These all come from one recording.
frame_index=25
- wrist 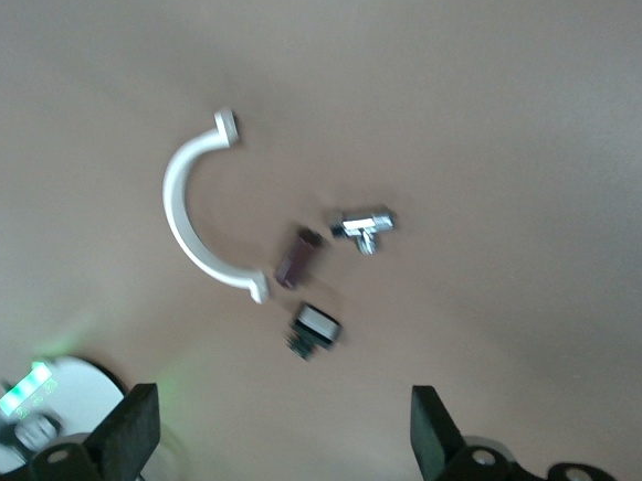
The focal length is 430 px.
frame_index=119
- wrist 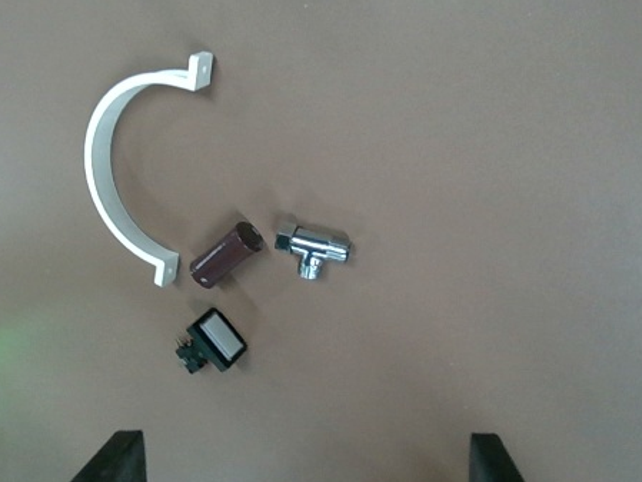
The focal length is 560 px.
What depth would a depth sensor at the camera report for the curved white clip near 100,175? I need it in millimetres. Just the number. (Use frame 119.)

484

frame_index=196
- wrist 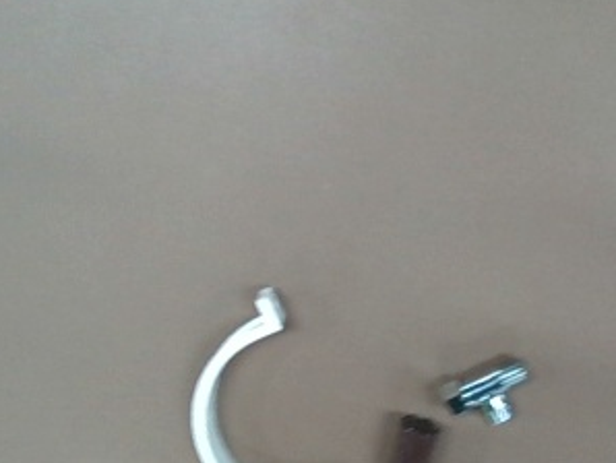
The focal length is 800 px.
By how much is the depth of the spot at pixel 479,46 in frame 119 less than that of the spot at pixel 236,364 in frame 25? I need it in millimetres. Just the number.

166

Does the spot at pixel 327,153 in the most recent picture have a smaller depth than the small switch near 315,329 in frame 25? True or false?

false

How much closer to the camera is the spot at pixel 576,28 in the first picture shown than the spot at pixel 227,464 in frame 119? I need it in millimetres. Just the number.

238

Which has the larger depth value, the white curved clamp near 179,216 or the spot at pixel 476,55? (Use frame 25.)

white curved clamp near 179,216

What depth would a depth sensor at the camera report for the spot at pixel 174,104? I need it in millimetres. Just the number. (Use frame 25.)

427

